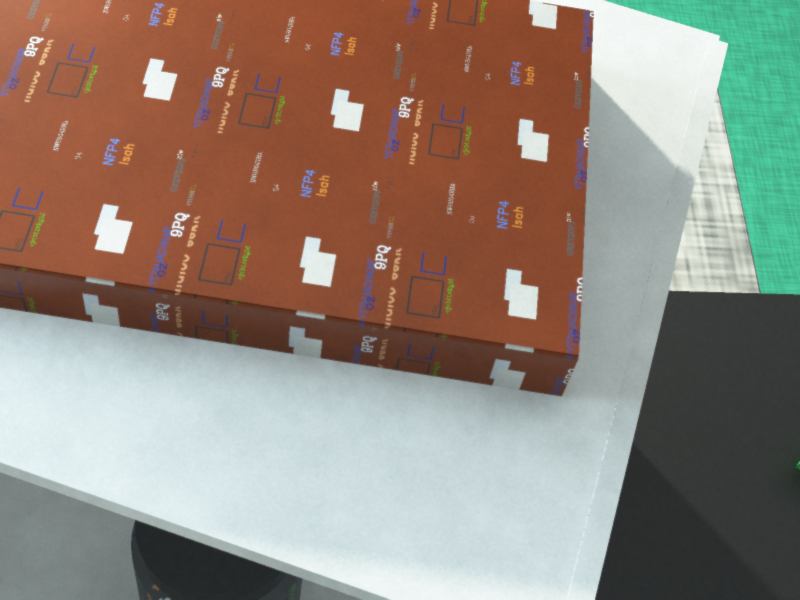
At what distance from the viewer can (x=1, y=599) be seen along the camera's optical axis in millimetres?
605

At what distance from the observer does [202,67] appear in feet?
1.39

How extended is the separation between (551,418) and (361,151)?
10.7 centimetres

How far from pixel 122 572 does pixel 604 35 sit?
349 mm

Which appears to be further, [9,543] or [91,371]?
[9,543]

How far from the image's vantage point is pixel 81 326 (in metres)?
0.39

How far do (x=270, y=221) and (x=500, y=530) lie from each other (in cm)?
11.9

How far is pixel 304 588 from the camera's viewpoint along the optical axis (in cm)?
62.4

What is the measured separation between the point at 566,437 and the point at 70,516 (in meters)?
0.34

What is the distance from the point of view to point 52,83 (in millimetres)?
413

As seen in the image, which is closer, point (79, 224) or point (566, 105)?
point (79, 224)

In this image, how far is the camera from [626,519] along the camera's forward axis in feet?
2.21

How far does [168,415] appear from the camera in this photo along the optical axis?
0.38 m

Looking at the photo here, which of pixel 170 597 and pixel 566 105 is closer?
pixel 566 105

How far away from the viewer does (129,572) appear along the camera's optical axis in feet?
2.03

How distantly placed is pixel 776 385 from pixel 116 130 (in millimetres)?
464

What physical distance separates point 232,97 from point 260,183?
0.04 m

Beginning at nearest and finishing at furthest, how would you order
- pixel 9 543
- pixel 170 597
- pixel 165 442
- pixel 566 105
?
pixel 165 442, pixel 566 105, pixel 170 597, pixel 9 543

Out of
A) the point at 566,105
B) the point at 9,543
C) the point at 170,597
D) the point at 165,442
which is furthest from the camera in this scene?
the point at 9,543

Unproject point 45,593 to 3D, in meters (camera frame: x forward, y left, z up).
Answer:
(0.609, 0.173, -0.143)

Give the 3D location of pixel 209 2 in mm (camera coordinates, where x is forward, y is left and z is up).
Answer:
(441, 68, 105)

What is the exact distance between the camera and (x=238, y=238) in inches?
15.21

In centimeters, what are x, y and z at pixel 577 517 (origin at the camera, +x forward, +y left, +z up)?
(37.3, -5.3, -6.5)
